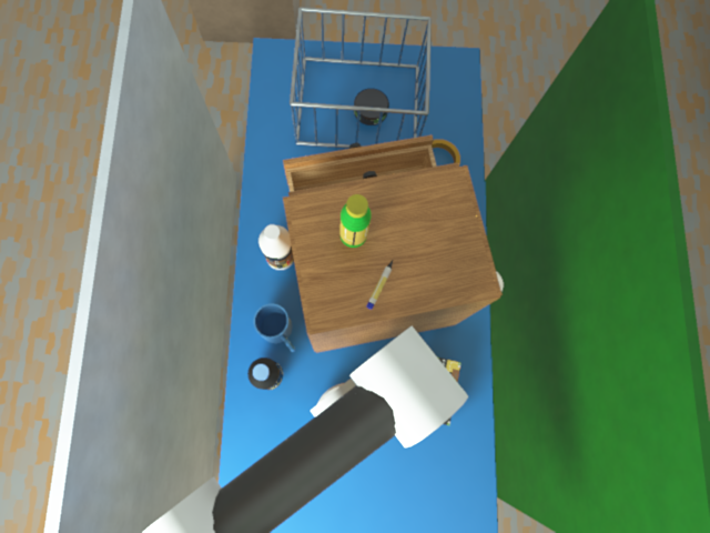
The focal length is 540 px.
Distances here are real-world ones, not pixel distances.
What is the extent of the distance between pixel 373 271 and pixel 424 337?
368mm

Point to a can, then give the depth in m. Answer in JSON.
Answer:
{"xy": [371, 100], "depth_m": 1.282}

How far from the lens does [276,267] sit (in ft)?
3.883

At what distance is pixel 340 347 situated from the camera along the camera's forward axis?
1.147 m

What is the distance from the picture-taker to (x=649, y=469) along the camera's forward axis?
3.293 ft

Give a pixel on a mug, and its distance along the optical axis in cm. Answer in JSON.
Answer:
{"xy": [273, 324], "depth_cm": 117.6}

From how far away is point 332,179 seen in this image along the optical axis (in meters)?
1.130

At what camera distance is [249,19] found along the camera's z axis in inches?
87.56

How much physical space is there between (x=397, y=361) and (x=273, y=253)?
1.701ft

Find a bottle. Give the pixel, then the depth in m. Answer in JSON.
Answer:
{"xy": [276, 247], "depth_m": 1.071}

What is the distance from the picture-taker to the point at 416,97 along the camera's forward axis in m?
1.304

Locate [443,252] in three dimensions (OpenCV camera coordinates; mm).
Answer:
(145, -23, 885)

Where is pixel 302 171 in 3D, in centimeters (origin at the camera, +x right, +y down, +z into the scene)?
(-10.4, -18.7, 106.2)

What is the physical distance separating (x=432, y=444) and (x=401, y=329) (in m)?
0.279

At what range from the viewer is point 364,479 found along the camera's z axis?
3.646 feet

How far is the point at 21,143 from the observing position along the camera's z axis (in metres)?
2.221

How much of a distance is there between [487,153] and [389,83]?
1073 millimetres

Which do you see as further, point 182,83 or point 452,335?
point 182,83

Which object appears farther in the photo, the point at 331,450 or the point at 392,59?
the point at 392,59

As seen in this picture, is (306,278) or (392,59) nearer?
(306,278)
